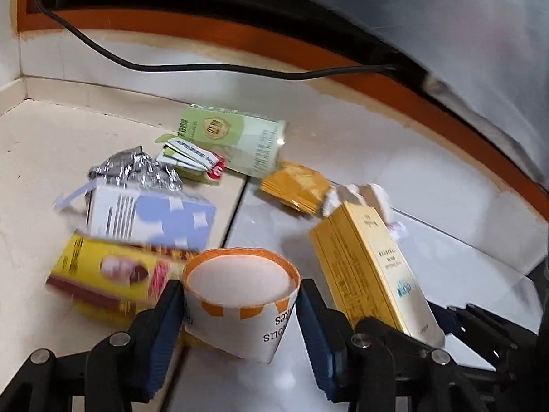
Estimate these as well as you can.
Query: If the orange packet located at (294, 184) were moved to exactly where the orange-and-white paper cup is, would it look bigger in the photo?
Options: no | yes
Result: yes
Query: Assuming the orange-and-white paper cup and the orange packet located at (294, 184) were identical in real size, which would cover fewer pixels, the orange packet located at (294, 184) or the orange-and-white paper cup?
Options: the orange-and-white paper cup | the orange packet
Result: the orange packet
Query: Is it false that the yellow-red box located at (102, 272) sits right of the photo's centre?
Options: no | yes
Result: yes
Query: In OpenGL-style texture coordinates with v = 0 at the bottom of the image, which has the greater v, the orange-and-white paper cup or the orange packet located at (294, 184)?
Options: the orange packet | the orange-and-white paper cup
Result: the orange packet
